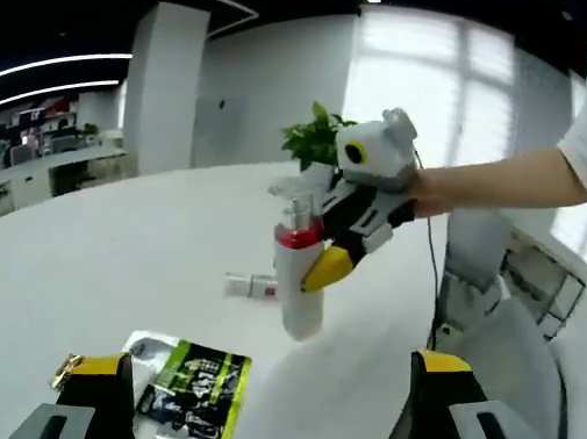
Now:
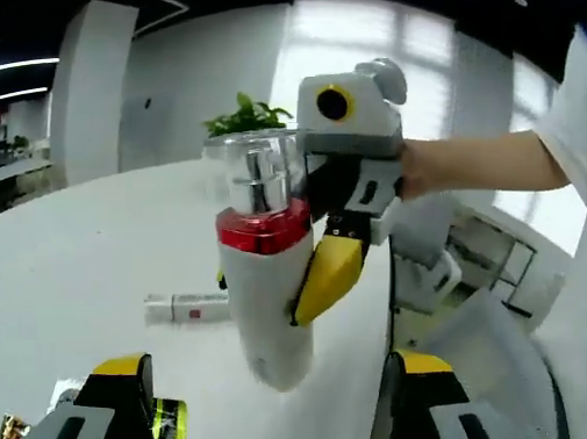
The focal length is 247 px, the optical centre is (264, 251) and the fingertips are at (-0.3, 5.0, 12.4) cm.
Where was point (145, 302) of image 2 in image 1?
[226, 276]
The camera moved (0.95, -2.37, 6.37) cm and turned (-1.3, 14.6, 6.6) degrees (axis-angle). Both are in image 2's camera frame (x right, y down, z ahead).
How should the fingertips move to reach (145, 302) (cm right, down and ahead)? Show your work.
Match in image 1: (226, 276)
Lens distortion: too large to triangulate
Estimated depth ≈ 29.1 cm
Right of the camera ≈ -15.6 cm
Down from the camera ≈ 6.7 cm
From the fingertips = (right, down, depth) − fingertips = (-15.6, 6.7, 29.1) − (-0.3, 5.0, 12.4) = (-15.3, 1.7, 16.7) cm
Between the fingers? no
